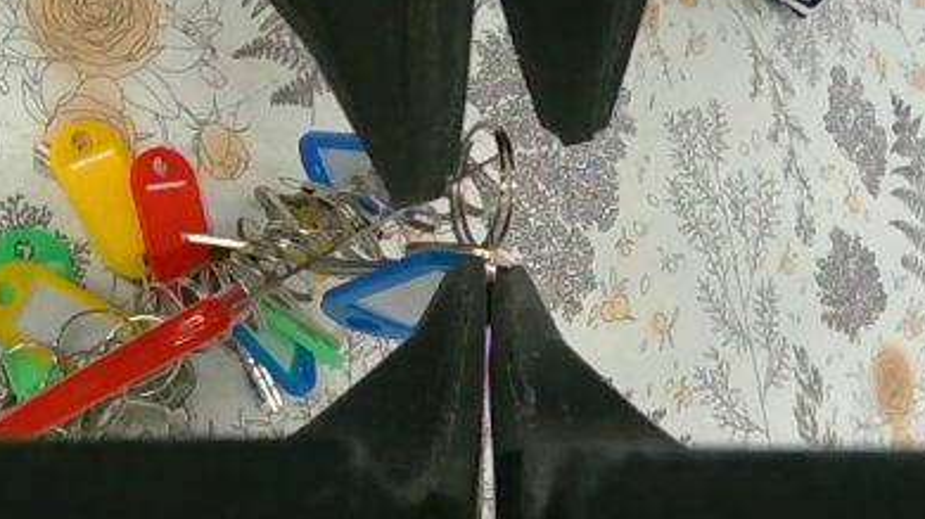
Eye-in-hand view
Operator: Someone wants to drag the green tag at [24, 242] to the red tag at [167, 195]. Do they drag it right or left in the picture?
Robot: Right.
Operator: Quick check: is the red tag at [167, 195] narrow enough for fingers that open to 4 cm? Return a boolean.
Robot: True
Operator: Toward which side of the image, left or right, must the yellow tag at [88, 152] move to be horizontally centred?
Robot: Right.
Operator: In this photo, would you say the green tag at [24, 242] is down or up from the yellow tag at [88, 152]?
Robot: Down.
